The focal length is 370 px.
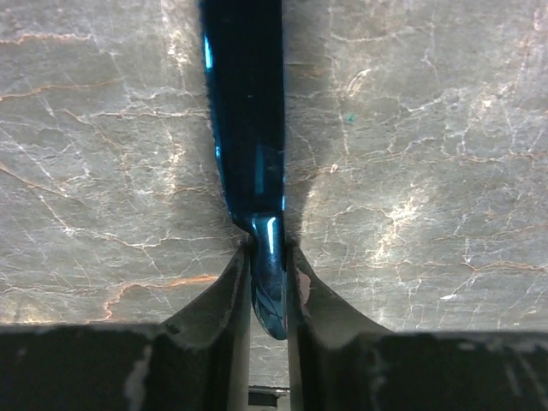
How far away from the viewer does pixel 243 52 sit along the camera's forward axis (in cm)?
8.4

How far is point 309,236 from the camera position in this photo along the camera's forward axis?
14.0cm

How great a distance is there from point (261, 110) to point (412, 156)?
0.048m

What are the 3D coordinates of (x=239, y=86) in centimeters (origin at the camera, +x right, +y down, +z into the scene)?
(-0.8, -2.9, 9.0)

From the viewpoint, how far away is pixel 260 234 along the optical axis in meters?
0.127

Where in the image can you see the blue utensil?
(247, 128)

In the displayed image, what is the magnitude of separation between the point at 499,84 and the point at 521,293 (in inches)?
4.92

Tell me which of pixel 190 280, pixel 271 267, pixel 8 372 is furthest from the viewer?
pixel 190 280

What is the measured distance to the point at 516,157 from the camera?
0.111 m

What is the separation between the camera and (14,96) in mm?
94

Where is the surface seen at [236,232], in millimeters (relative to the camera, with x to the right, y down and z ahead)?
(-14, 10, 138)

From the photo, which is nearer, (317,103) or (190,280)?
(317,103)

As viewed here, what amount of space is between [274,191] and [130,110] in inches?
1.84

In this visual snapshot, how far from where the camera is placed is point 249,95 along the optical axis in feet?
0.301

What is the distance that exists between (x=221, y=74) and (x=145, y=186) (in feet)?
0.164

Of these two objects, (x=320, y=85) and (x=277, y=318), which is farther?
(x=277, y=318)

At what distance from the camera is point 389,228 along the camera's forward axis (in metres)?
0.137

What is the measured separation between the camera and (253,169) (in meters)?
0.109
